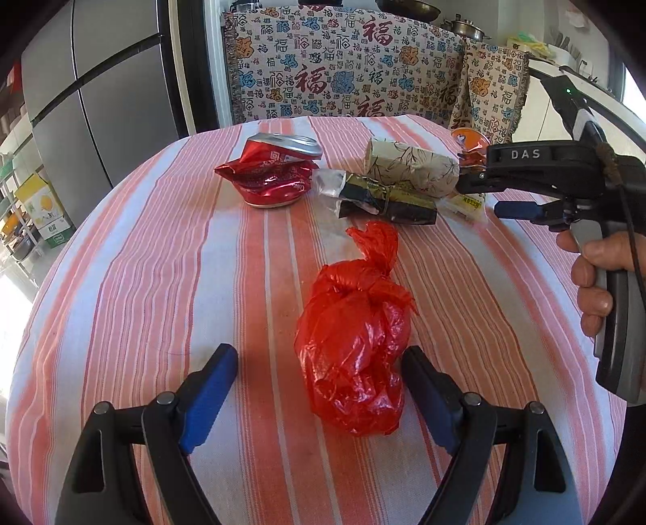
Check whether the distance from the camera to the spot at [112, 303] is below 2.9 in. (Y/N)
N.

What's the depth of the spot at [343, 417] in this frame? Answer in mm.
It's roughly 78 mm from the lens.

